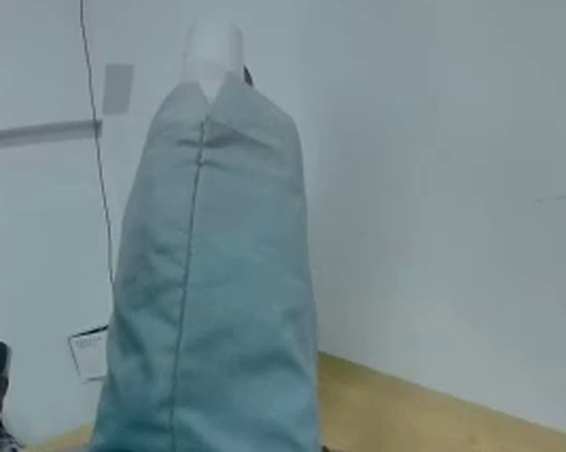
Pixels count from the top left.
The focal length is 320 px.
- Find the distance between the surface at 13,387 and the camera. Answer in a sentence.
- Looking through the camera, the surface at 13,387 is about 0.836 metres away.
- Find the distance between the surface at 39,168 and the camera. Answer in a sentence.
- Looking through the camera, the surface at 39,168 is about 0.963 metres away.
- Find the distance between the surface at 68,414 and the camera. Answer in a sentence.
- Looking through the camera, the surface at 68,414 is about 0.952 metres away.
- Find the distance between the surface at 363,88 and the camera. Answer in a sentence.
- Looking through the camera, the surface at 363,88 is about 0.521 metres away.
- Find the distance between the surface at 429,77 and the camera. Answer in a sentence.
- Looking through the camera, the surface at 429,77 is about 0.447 metres away.
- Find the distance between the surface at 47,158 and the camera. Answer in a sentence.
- Looking through the camera, the surface at 47,158 is about 0.983 metres away.
